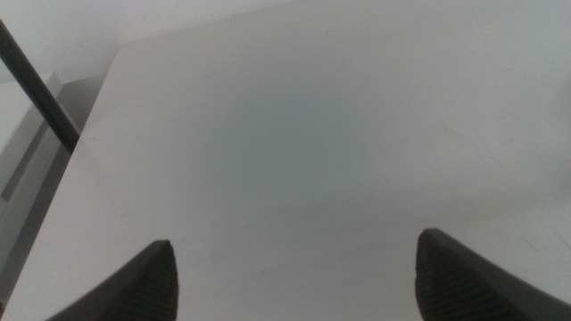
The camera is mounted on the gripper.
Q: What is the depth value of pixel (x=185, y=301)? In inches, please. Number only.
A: 10.0
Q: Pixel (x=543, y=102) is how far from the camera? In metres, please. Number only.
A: 0.314
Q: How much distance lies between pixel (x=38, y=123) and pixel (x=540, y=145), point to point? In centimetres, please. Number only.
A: 52.8
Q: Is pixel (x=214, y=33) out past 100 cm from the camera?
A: Nope
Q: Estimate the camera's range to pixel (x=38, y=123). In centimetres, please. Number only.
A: 49.7
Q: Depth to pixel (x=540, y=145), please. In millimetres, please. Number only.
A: 283
